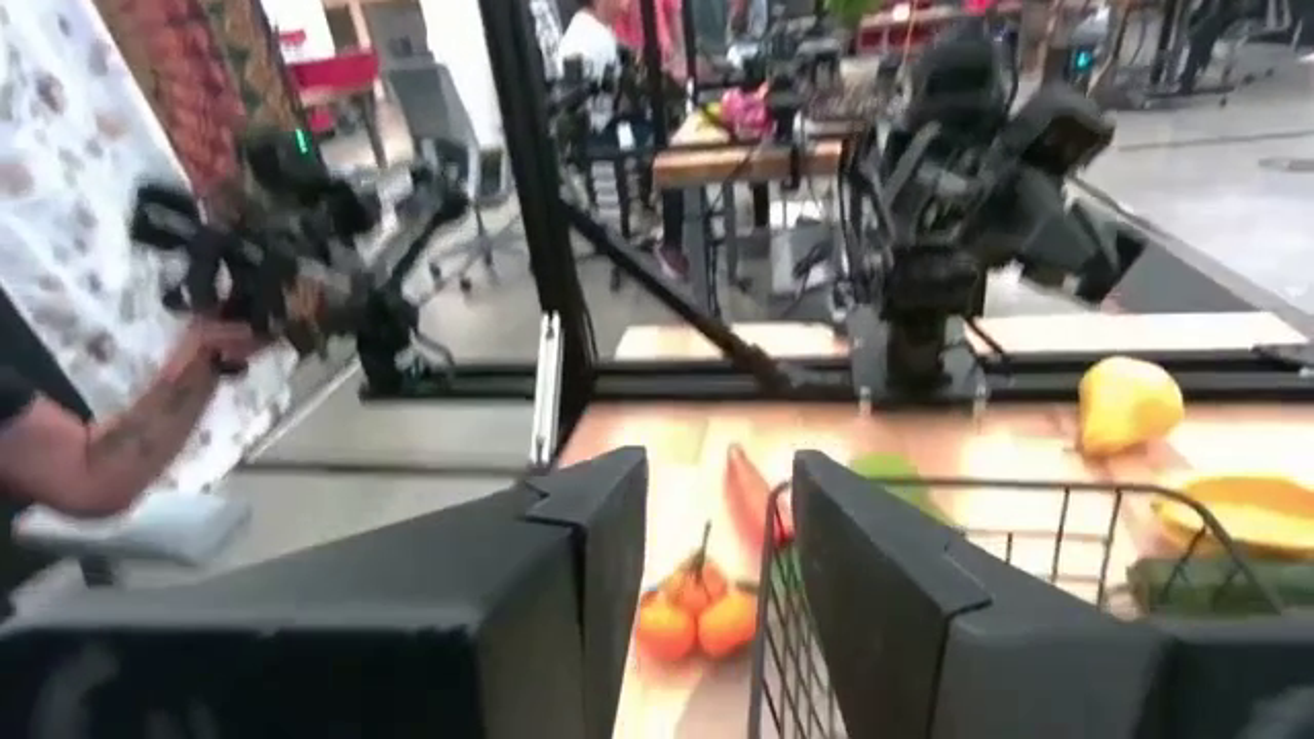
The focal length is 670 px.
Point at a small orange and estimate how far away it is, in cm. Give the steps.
Pixel: (664, 625)
Endpoints: (645, 653), (678, 608)
Span in pixels = sqrt((678 - 645)**2 + (653 - 608)**2) = 56 px
Actual span ~ 3.5 cm
Depth = focal length * actual span / span in pixels = 670 * 3.5 / 56 = 41.9 cm
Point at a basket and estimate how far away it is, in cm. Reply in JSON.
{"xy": [1074, 555], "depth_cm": 46.8}
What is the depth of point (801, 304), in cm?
231.6
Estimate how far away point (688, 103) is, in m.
2.111
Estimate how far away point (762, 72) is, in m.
2.220
